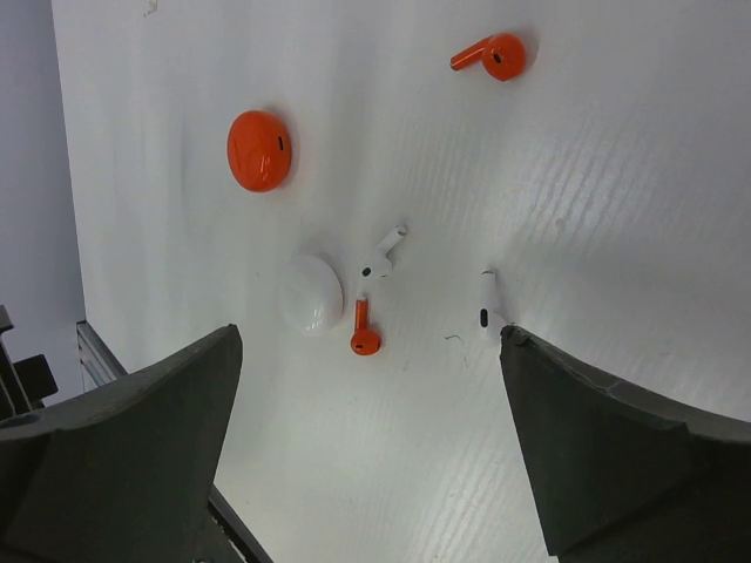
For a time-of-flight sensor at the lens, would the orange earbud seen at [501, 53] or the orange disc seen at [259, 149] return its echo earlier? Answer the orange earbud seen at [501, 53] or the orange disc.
The orange earbud
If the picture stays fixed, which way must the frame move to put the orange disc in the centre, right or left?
Left
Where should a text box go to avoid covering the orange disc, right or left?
Right
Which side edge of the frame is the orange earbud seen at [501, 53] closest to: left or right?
Right
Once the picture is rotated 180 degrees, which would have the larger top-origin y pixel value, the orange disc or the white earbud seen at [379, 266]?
The orange disc
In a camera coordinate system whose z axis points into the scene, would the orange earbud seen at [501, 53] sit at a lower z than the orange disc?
Yes
